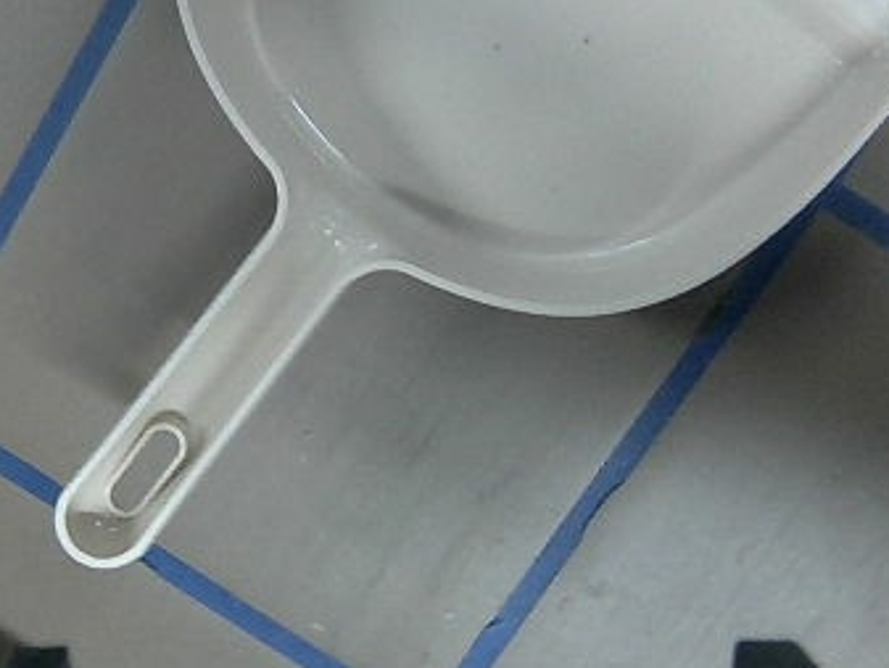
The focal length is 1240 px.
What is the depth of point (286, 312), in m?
0.398
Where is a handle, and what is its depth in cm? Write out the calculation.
Pixel: (149, 463)
Opposite edges: (78, 557), (331, 225)
Size in the image = √((331 − 78)² + (557 − 225)²) = 417 px
True size ≈ 13.2 cm
Distance from the camera = focal length × true size / size in the image = 1240 × 13.2 / 417 = 39.3 cm
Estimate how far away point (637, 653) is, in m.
0.452
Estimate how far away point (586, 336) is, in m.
0.434
